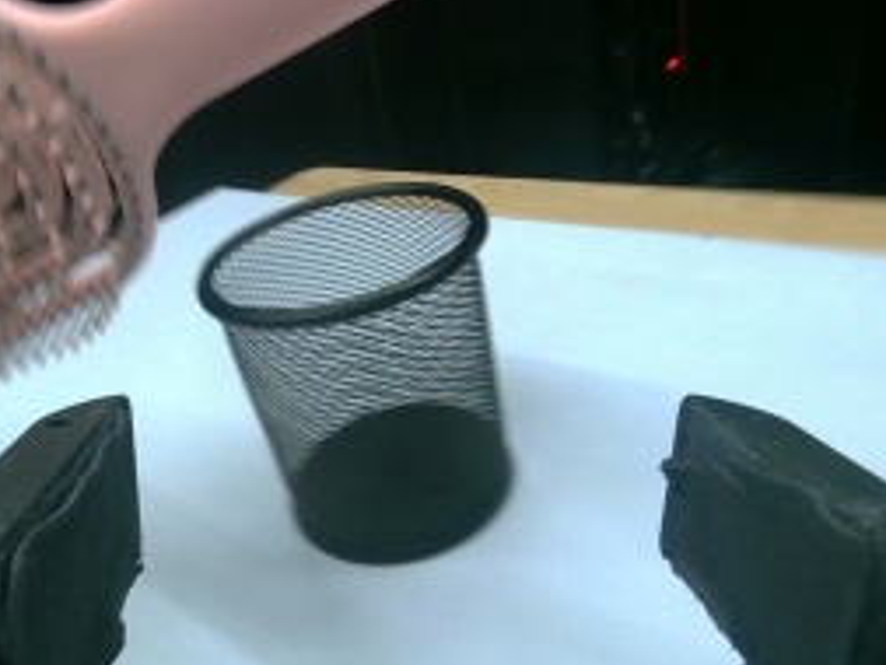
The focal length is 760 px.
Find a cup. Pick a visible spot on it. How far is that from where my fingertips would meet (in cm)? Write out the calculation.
Where the fingertips would meet: pixel (397, 450), depth ≈ 11.2 cm
Cup: pixel (386, 460), depth ≈ 22.9 cm
Forward = object depth − fingertip depth = 22.9 − 11.2 = 11.7 cm
Right of the fingertips ≈ 0.6 cm
Down from the fingertips ≈ 1.2 cm
Total distance = √(forward² + right² + down²) = √(11.7² + 0.6² + 1.2²) = 11.8 cm
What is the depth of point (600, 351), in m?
0.317
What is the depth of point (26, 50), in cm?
13.5
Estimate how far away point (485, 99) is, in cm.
144.6
